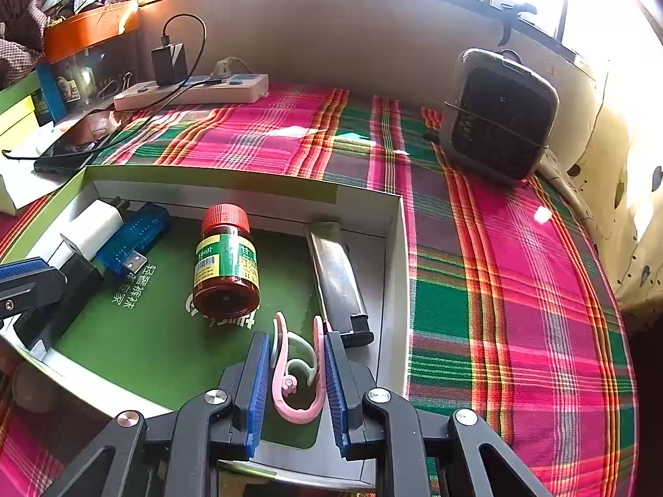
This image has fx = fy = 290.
- please estimate depth for the white charger at (90, 230)
Report lengths in cm. Tell me briefly.
- It's 15.5 centimetres away.
- what is distance between the white charger at (90, 230) and the pink clip at (297, 376)
Report lengths in cm. Tell me briefly.
- ~15.7 centimetres
- From the image, estimate how long the red-capped brown bottle at (227, 258) really is. Report lengths in cm. Tell me briefly.
- 6.4 centimetres end to end.
- What's the red-capped brown bottle at (227, 258)'s width, in cm? Tell me briefly.
- 2.9 centimetres
